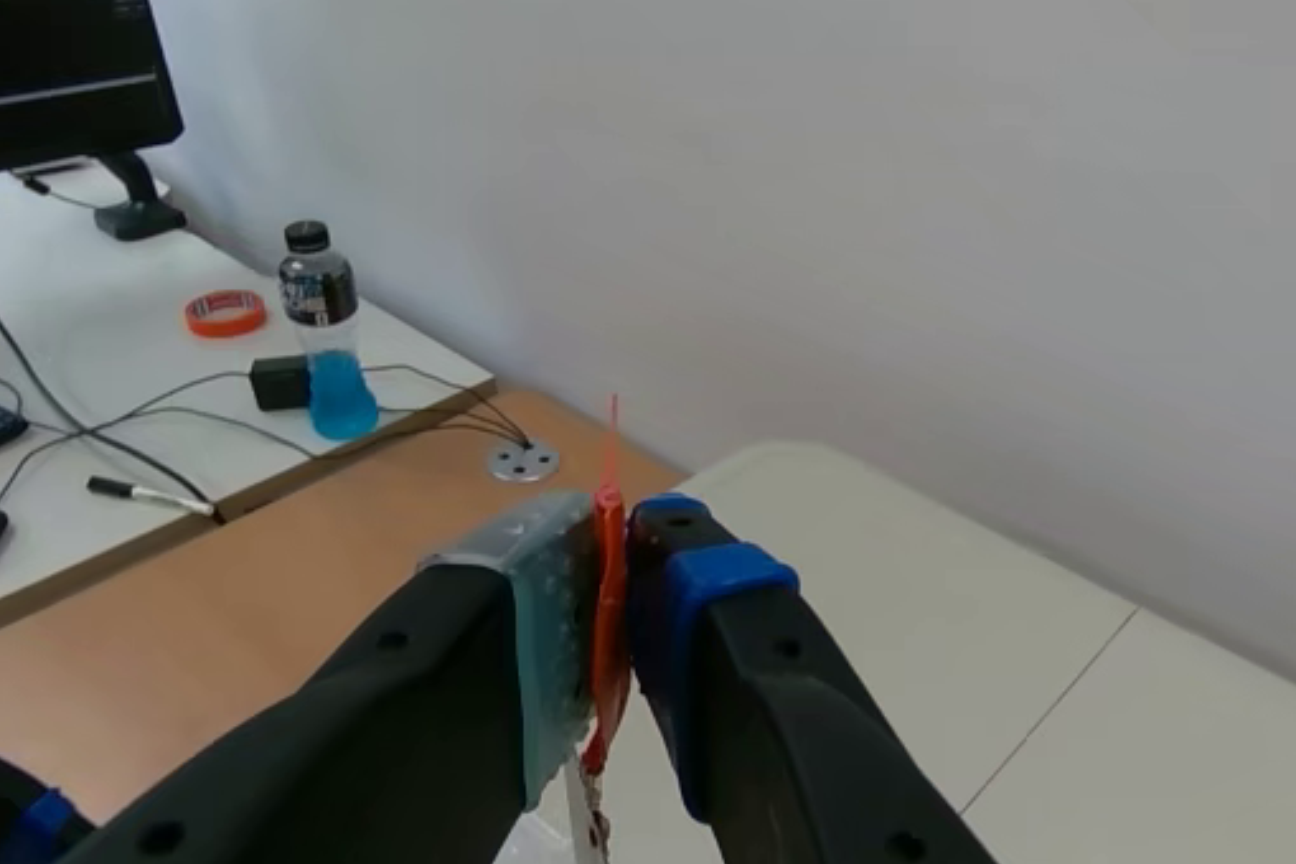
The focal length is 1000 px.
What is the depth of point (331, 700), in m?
0.079
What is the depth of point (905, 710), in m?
0.522
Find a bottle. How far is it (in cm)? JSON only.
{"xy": [313, 278], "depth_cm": 95.2}
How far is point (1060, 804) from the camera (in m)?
0.479
